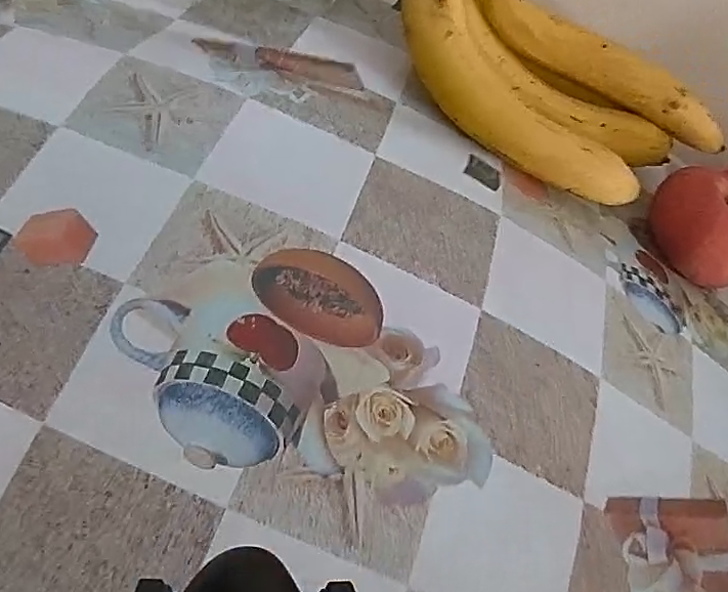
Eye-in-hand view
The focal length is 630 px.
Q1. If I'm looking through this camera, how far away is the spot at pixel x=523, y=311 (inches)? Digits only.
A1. 10.9

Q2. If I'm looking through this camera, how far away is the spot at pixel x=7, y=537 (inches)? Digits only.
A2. 6.1

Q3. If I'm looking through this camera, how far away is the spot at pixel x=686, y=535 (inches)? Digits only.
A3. 9.8

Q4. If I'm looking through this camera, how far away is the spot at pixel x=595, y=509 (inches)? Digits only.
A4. 9.3

